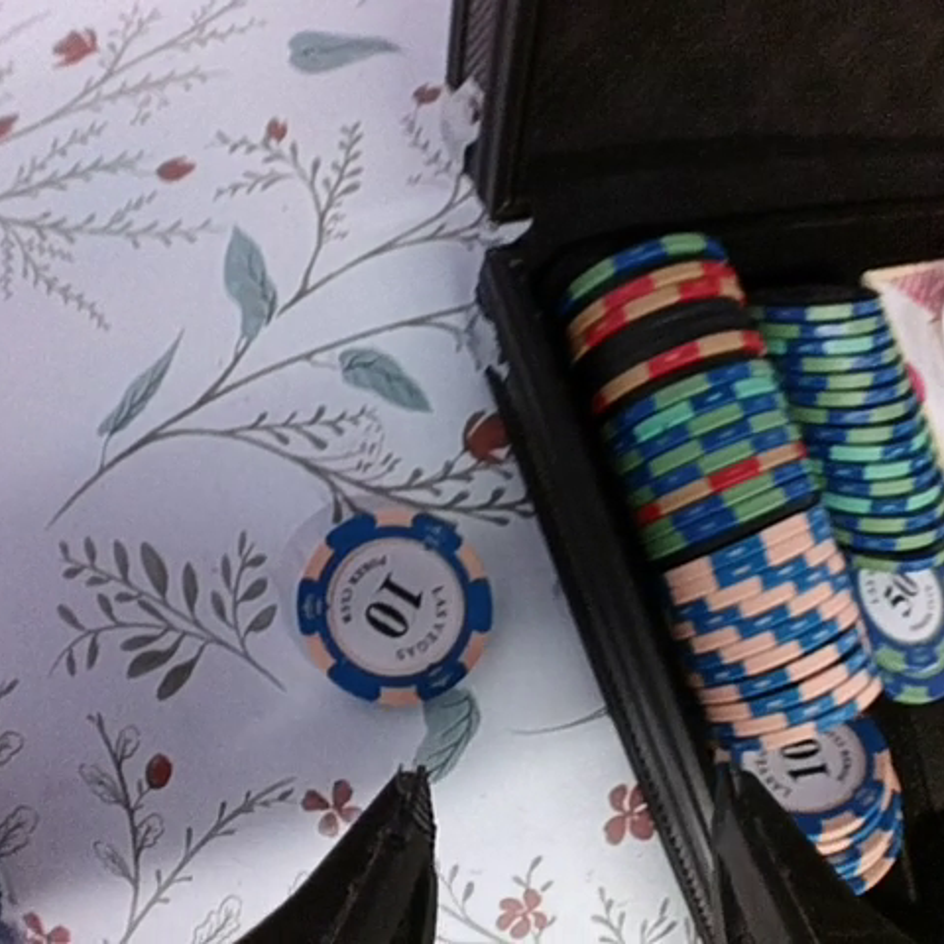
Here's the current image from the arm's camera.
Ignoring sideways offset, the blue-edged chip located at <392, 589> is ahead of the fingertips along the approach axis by 1.7 inches.
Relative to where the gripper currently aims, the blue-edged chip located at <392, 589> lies 1.4 inches to the left and 0.3 inches up.
